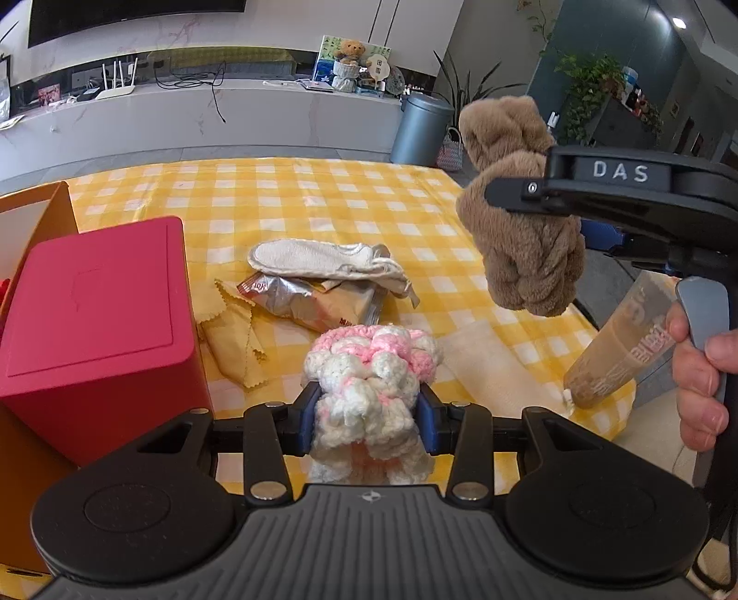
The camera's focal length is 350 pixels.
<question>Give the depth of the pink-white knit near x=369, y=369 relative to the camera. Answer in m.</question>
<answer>about 0.129 metres</answer>
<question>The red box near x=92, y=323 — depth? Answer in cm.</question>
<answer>about 11.4 centimetres</answer>
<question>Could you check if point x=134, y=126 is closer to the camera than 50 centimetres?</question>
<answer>no</answer>
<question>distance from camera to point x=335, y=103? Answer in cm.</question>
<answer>about 144.5 centimetres</answer>
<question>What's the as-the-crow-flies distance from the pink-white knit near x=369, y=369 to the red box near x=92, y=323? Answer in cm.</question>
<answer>about 12.2 centimetres</answer>
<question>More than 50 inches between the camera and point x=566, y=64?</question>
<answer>yes</answer>
